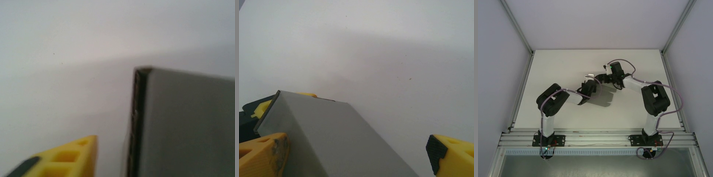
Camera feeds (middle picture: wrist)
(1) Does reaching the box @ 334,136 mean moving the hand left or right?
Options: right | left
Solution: left
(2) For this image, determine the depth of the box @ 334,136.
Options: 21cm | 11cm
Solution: 11cm
